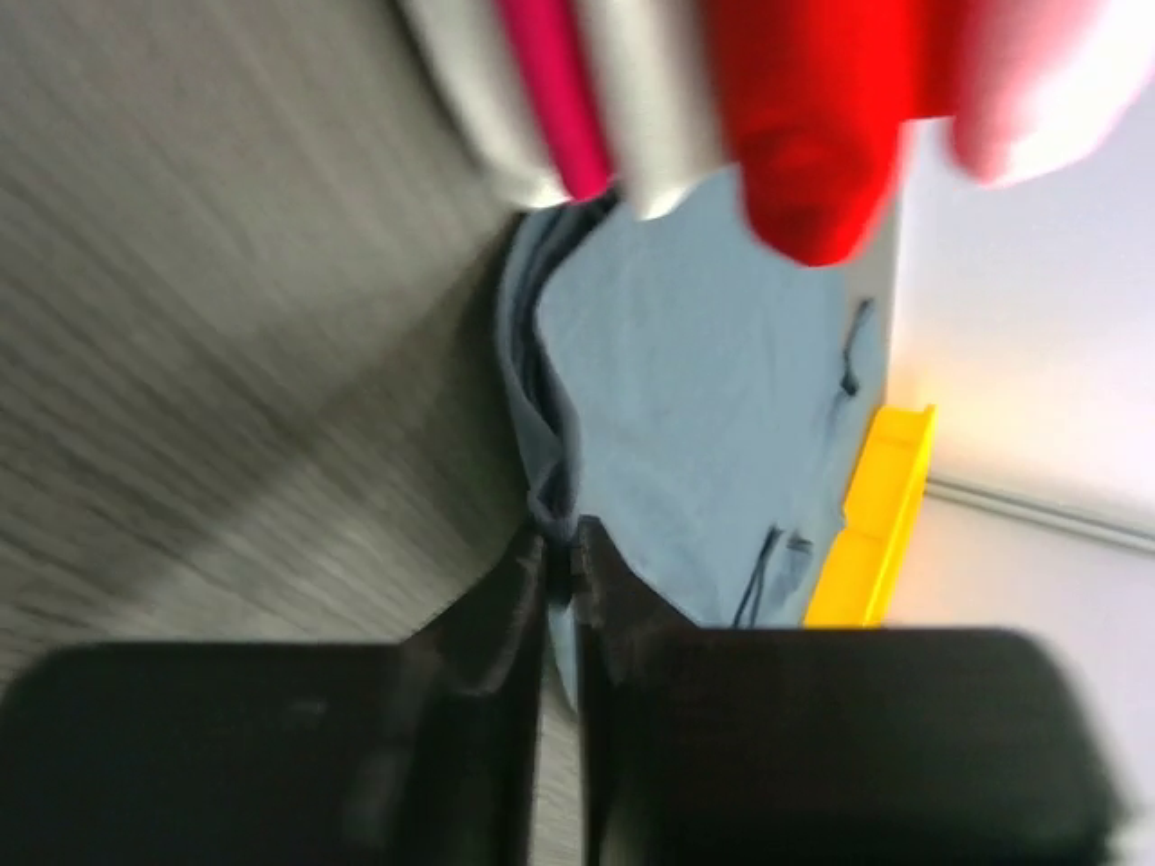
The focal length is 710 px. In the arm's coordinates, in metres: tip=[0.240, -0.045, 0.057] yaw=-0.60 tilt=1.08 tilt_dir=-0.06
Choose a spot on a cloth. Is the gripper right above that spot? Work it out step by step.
Cloth: pixel (688, 415)
Where the gripper would land: (406, 473)
Error right in the image: about 0.173 m
Error up in the image: about -0.044 m (measured in the arm's xy plane; from this camera angle, the point appears above the landing spot)
Image right, in the arm's axes = (cos(yaw), sin(yaw)) = (cos(-0.60), sin(-0.60)) = (0.825, -0.565)
Image up, in the arm's axes = (-sin(yaw), cos(yaw)) = (0.565, 0.825)
Move = error right * image right + error up * image up = 0.173 * (0.825, -0.565) + (-0.044) * (0.565, 0.825) = (0.118, -0.134) m
Target = tip + move = (0.240, -0.045) + (0.118, -0.134) = (0.358, -0.179) m
Distance to move = sqrt(0.118^2 + (-0.134)^2) = 0.179 m
Lined up (within 0.02 m)? 0.179 >= 0.02, so no
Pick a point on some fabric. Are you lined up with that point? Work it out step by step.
Fabric: pixel (538, 26)
Where the gripper would land: (406, 473)
Error right in the image: about 0.004 m
Error up in the image: about 0.092 m
Image right, in the arm's axes = (cos(yaw), sin(yaw)) = (cos(-0.60), sin(-0.60)) = (0.825, -0.565)
Image up, in the arm's axes = (-sin(yaw), cos(yaw)) = (0.565, 0.825)
Move = error right * image right + error up * image up = 0.004 * (0.825, -0.565) + 0.092 * (0.565, 0.825) = (0.055, 0.074) m
Target = tip + move = (0.240, -0.045) + (0.055, 0.074) = (0.295, 0.029) m
Distance to move = sqrt(0.055^2 + 0.074^2) = 0.092 m
Lined up (within 0.02 m)? 0.092 >= 0.02, so no
